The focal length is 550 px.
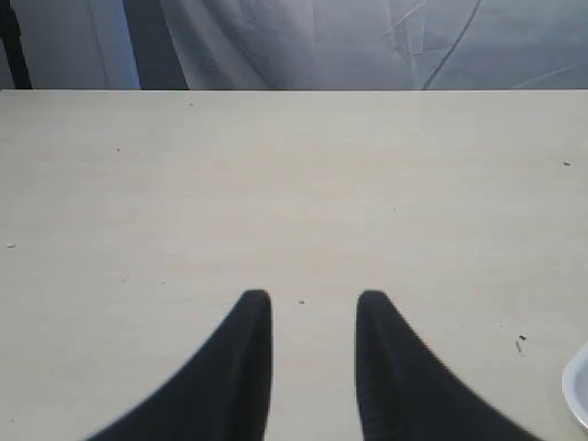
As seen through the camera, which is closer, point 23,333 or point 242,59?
point 23,333

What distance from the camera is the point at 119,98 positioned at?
0.648 m

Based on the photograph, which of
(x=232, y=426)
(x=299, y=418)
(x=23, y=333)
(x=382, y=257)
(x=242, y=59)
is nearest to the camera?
(x=232, y=426)

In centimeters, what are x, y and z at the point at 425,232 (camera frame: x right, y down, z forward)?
(10.1, 0.9, 42.4)

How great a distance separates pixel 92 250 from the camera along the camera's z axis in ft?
1.383

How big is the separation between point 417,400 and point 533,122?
557 millimetres

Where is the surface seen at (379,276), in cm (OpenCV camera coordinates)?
(5.9, 3.9, 38.7)

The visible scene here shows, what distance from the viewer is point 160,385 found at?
1.061 feet

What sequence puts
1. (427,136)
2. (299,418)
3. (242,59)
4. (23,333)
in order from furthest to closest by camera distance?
(242,59)
(427,136)
(23,333)
(299,418)

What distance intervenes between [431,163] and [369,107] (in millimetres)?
132

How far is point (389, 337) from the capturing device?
0.314 feet

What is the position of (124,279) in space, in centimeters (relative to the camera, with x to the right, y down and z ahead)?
(-11.7, 4.1, 39.4)

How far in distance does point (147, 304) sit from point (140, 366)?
0.051m

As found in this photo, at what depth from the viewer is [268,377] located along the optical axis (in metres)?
0.117

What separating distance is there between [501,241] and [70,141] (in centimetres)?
41.8

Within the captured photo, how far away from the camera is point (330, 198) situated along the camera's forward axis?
0.466 meters

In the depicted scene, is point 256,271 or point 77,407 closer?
point 77,407

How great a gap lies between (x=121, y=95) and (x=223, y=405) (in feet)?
2.075

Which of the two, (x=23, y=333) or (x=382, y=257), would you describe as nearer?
(x=23, y=333)

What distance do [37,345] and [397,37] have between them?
1.957 feet

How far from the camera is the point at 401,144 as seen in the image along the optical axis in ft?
1.774

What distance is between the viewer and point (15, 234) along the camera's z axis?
442mm

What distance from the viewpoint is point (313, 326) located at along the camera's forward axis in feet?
1.157
